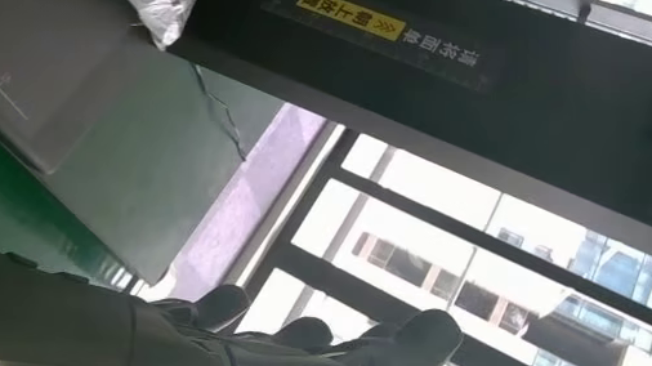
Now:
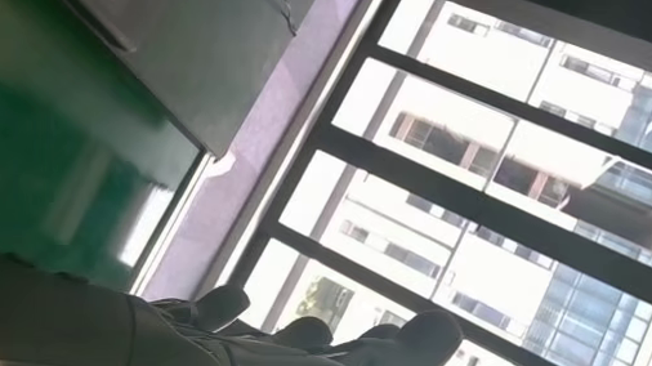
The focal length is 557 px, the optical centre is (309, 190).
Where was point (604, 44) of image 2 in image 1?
[552, 201]
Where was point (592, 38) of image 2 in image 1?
[539, 193]
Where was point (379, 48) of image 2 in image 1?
[342, 170]
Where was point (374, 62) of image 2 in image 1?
[336, 184]
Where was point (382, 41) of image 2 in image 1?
[345, 165]
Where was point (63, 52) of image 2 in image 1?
out of view
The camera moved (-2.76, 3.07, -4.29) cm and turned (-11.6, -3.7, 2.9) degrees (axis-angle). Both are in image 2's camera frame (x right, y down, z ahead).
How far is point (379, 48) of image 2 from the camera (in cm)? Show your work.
In image 1: (342, 170)
Lens distortion: small
With the camera's turn undone = (342, 170) rotated by (11.6, 3.7, -2.9) degrees = (376, 52)
Shift in y = 52 - 48 = 4 px, too small to triangulate
Depth ≈ 305.5 cm
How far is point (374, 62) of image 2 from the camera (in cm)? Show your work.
In image 1: (336, 184)
Lens distortion: small
With the camera's turn undone = (336, 184) rotated by (11.6, 3.7, -2.9) degrees = (370, 67)
Shift in y = 67 - 62 = 5 px, too small to triangulate
Depth ≈ 302.7 cm
